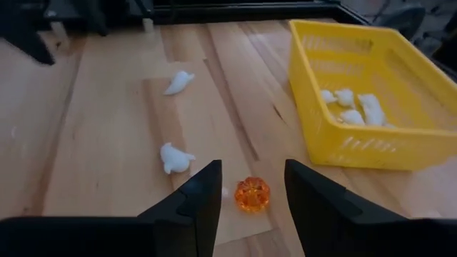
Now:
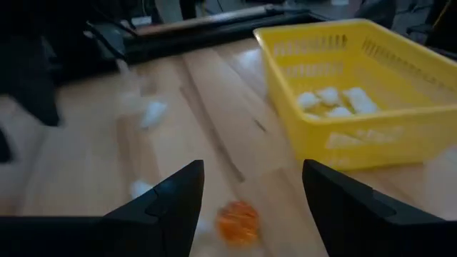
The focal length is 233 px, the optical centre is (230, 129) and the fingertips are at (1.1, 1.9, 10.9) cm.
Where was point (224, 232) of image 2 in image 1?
[240, 202]
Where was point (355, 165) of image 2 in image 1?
[356, 165]
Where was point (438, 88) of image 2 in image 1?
[440, 108]
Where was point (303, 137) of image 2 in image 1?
[323, 135]
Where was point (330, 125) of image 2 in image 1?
[349, 130]
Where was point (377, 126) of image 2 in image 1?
[384, 138]
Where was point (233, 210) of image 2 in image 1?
[248, 184]
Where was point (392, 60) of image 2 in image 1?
[407, 73]
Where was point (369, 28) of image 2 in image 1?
[395, 38]
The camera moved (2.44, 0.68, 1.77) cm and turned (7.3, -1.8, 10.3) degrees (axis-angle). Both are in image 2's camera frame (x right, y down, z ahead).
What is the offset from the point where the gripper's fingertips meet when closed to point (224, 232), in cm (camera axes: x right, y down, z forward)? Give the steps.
Match in image 1: (240, 202)
Lens distortion: small
Corrected for the turn = (240, 202) rotated by (-7.3, 1.8, -10.3) degrees = (264, 232)
Parallax in x = 264 - 224 = 40 px
Pixels from centre = 264 - 230 = 34 px
Depth = (focal length · move right - pixels from centre · move ahead) / parallax = (233 · 2.44 - 34 · 1.77) / 40 = (568.52 - 60.18) / 40 = 508.34 / 40 = 12.7 cm
Right of the camera = (x - centre x) · depth / focal length = (224 - 230) · 12.7 / 233 = -0.3 cm
Down from the camera = (y - centre y) · depth / focal length = (232 - 129) · 12.7 / 233 = 5.6 cm
Offset = (right, down, depth) - fingertips = (-0.3, 5.6, 12.7) - (1.1, 1.9, 10.9) = (-1.4, 3.7, 1.8) cm
Is that point where the fingertips would close? no
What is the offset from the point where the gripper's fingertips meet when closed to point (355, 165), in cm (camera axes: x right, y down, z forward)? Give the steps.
Match in image 1: (356, 165)
Lens distortion: small
Corrected for the turn = (356, 165) rotated by (-7.3, 1.8, -10.3) degrees = (376, 172)
Parallax in x = 376 - 355 = 21 px
Pixels from centre = 376 - 230 = 146 px
Depth = (focal length · move right - pixels from centre · move ahead) / parallax = (233 · 2.44 - 146 · 1.77) / 21 = (568.52 - 258.42) / 21 = 310.1 / 21 = 14.8 cm
Right of the camera = (x - centre x) · depth / focal length = (355 - 230) · 14.8 / 233 = 7.9 cm
Down from the camera = (y - centre y) · depth / focal length = (165 - 129) · 14.8 / 233 = 2.3 cm
Offset = (right, down, depth) - fingertips = (7.9, 2.3, 14.8) - (1.1, 1.9, 10.9) = (6.8, 0.4, 3.9) cm
Is that point where the fingertips would close? no
